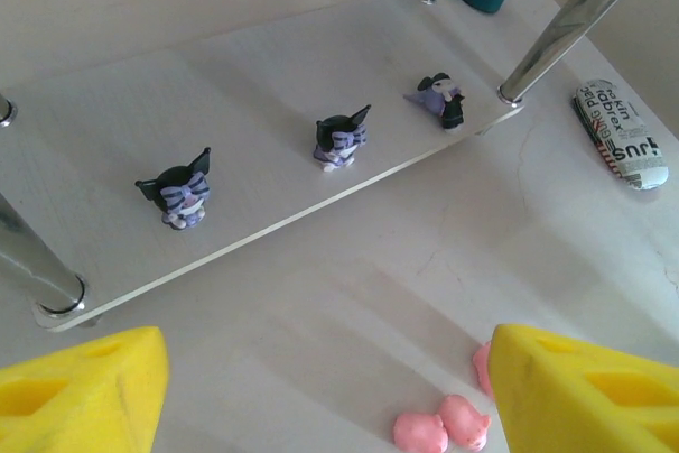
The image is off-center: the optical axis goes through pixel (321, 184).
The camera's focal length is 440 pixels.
<question>Can you work out the 3D position of the figurine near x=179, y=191 relative to the camera? Please use x right, y down, z forward and give the numbers in inches.</question>
<answer>(-3.6, 0.2, 11.3)</answer>
<question>Assuming camera axes x right, y down, z forward, what's the position vector of the pink pig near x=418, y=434 with respect to the gripper fingertips, in inches?</question>
<answer>(2.9, 6.3, 9.7)</answer>
